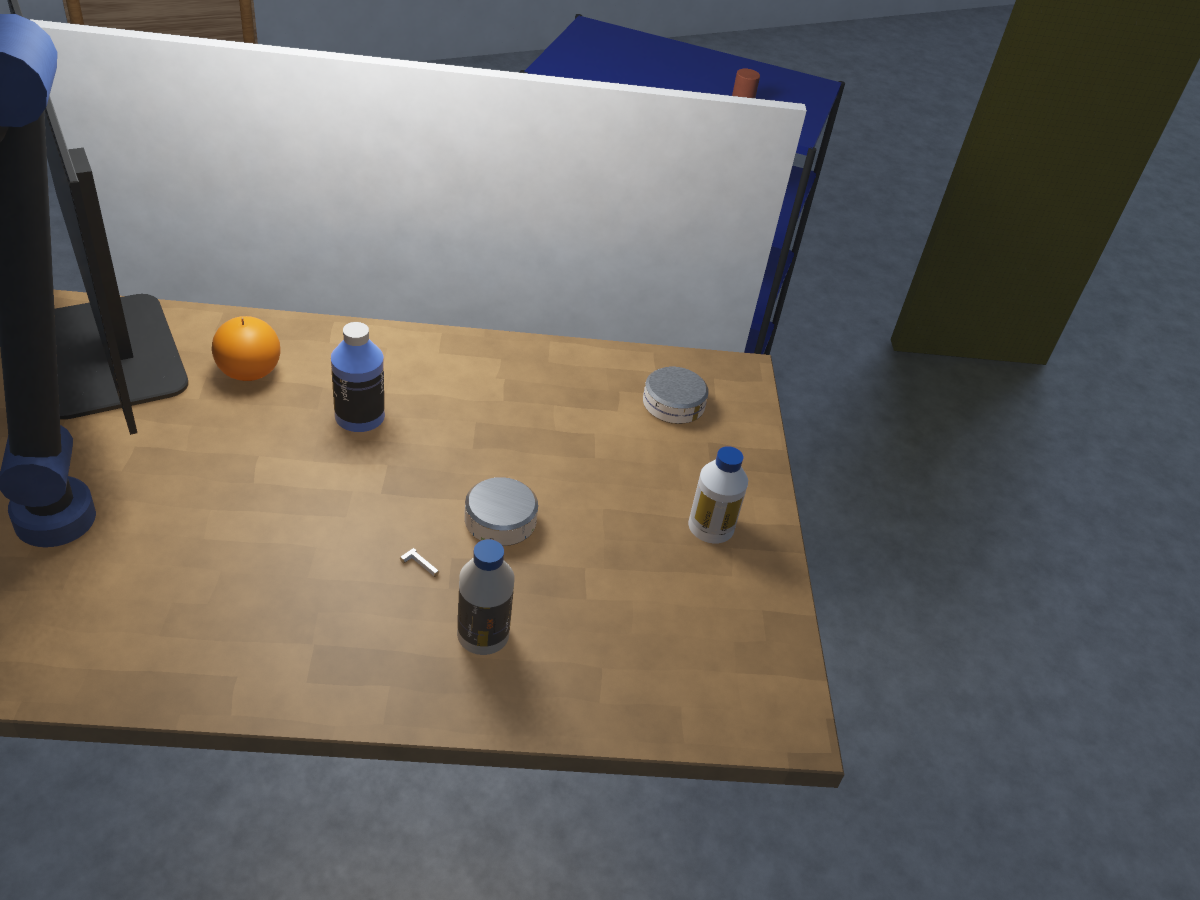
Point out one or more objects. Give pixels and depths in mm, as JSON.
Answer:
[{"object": "can", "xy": [501, 511], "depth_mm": 1280}, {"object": "bottle", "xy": [358, 380], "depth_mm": 1340}]

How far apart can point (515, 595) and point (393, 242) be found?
714 mm

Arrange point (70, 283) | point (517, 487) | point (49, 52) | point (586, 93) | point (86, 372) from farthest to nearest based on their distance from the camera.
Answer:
point (70, 283), point (586, 93), point (86, 372), point (517, 487), point (49, 52)

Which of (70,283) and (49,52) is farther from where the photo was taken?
(70,283)

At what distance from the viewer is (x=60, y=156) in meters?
1.052

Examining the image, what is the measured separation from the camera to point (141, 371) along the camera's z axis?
4.654 feet

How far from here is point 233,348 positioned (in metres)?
1.388

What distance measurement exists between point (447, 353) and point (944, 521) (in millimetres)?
1659

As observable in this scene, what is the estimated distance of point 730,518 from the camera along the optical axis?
4.277 ft

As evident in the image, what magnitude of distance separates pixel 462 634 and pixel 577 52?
1.376 m

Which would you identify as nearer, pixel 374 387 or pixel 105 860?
pixel 374 387

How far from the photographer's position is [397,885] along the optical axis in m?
1.947

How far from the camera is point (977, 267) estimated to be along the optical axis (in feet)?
10.004

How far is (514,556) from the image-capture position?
1279 mm

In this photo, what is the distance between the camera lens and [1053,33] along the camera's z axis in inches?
102.35

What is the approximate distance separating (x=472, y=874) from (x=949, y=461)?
5.436ft

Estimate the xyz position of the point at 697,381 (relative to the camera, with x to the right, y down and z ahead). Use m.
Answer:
(0.131, -0.092, 1.491)

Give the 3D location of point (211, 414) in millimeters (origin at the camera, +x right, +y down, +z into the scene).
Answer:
(-486, -44, 1391)
